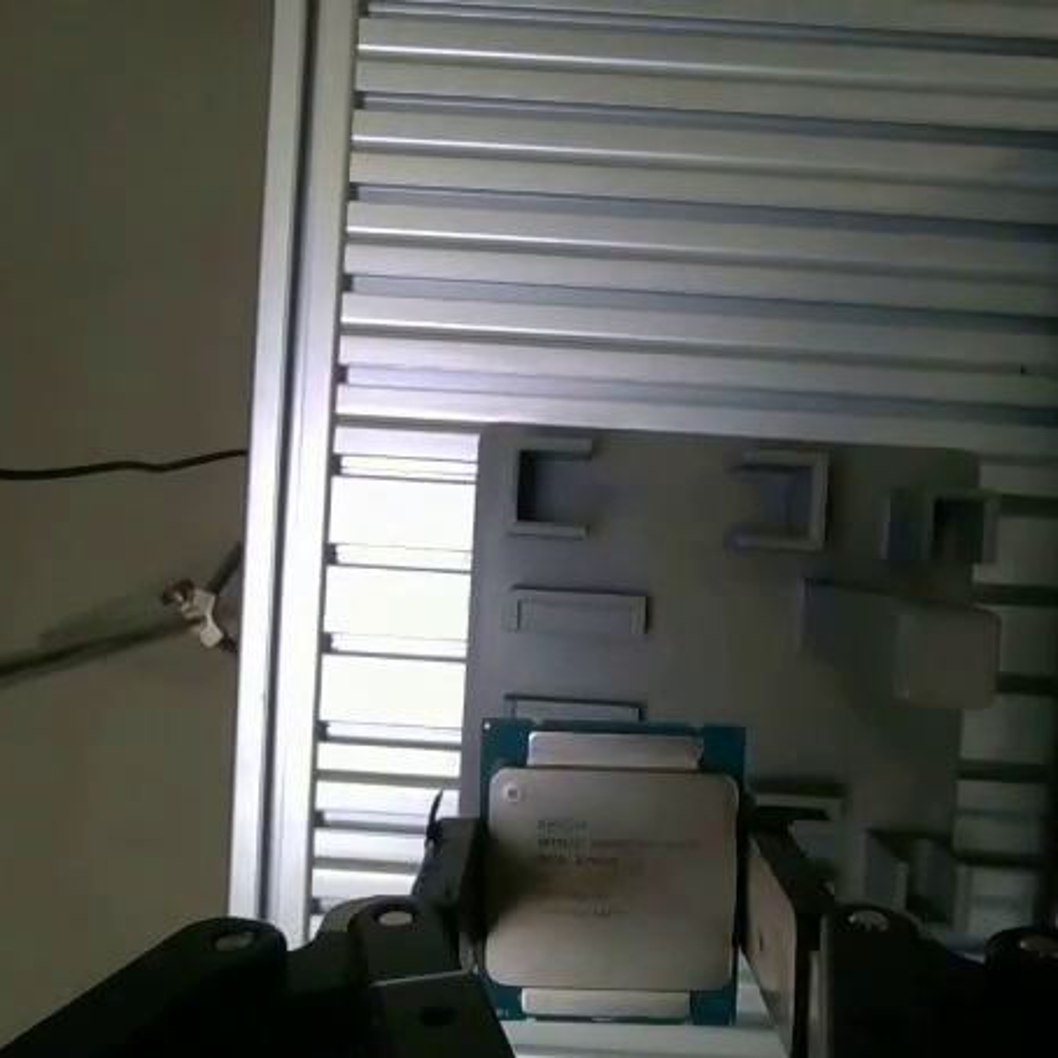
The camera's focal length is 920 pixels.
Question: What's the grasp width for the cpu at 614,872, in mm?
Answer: 43

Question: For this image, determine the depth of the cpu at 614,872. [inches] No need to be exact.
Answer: 6

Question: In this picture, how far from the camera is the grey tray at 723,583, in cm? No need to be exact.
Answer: 40

